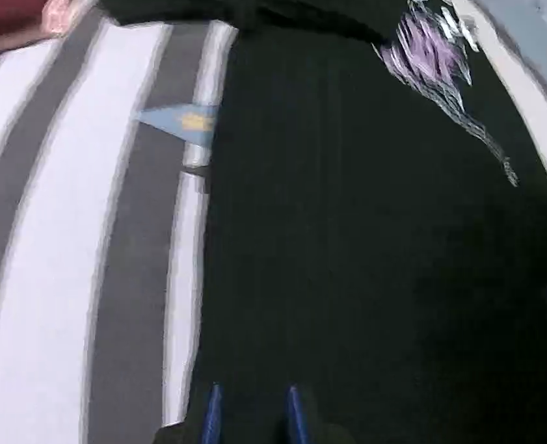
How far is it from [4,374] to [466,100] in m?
0.39

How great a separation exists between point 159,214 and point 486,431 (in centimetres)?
21.5

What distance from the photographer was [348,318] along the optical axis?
0.20 m

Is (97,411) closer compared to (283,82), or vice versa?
(97,411)

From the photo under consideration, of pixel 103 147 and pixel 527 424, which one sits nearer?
pixel 527 424

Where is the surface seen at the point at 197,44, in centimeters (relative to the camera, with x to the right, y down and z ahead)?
(-6.1, -15.1, 31.2)

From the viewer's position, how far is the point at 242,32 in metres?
0.33

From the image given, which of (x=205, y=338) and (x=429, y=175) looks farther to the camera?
(x=429, y=175)

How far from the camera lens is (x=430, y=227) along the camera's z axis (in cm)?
23.6

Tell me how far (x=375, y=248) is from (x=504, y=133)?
0.19 m

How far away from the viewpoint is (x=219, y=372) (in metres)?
0.18

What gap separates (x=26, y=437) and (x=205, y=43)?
309mm

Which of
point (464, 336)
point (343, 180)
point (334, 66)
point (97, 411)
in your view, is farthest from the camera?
point (334, 66)

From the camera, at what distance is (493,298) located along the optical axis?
0.704 feet

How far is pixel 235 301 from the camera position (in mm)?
196

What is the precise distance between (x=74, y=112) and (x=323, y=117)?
0.18 meters

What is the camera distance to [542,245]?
24.4 centimetres

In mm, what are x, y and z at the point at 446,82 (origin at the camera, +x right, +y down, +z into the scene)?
(155, -131, 328)

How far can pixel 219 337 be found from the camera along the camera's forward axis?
185 mm

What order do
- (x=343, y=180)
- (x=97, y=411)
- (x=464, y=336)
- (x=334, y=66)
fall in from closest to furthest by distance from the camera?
(x=97, y=411)
(x=464, y=336)
(x=343, y=180)
(x=334, y=66)

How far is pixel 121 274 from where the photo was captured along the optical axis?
197 mm

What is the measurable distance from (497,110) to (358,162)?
0.18 meters

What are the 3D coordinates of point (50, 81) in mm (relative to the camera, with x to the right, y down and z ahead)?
(-176, -121, 277)
